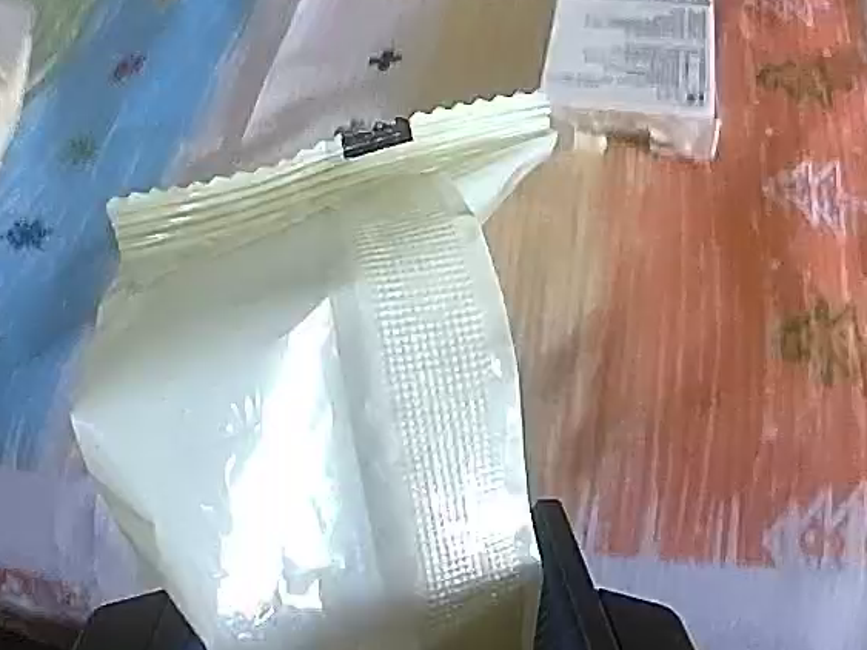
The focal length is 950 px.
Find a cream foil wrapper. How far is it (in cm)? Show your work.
Location: (330, 435)
Opposite edges: (70, 418), (524, 433)
Apparent size = √((524 - 70)² + (433 - 418)²) = 454 px
True size ≈ 5.0 cm
Distance = focal length × true size / apparent size = 950 × 5.0 / 454 = 10.5 cm
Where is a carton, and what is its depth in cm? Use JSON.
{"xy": [633, 65], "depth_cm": 36.7}
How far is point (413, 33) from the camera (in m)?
0.449
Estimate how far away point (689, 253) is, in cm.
33.0
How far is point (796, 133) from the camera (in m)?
0.353
